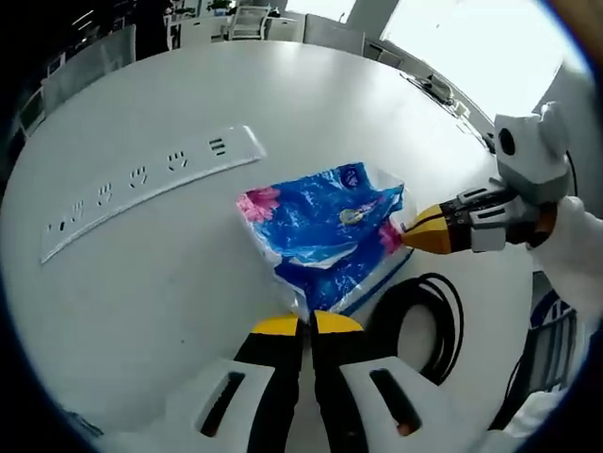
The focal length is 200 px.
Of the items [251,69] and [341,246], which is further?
[251,69]

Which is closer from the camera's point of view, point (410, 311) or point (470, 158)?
point (410, 311)

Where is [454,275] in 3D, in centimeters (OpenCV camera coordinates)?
(17.2, 6.0, 18.1)

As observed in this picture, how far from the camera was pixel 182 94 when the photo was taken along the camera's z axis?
200 mm

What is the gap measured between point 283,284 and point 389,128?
0.303 meters

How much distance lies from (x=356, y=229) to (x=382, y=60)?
203.4cm

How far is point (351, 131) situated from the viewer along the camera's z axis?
0.807 feet

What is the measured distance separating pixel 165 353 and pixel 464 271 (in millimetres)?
309

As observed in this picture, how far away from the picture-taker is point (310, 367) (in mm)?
106

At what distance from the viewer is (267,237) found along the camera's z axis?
0.417 feet

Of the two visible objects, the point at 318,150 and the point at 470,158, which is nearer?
the point at 318,150

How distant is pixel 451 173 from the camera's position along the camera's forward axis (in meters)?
0.302

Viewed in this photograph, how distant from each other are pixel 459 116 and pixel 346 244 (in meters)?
1.305

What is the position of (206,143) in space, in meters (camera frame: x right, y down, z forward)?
(-0.100, -0.079, 0.167)

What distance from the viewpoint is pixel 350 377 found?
0.050 metres

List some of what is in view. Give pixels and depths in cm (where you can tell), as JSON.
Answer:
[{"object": "black cable", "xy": [429, 326]}, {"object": "blue bag", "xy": [325, 230], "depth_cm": 14.4}, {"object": "tabletop", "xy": [170, 273], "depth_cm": 10.9}]

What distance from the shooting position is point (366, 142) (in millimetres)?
243

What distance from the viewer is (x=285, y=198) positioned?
0.148 meters
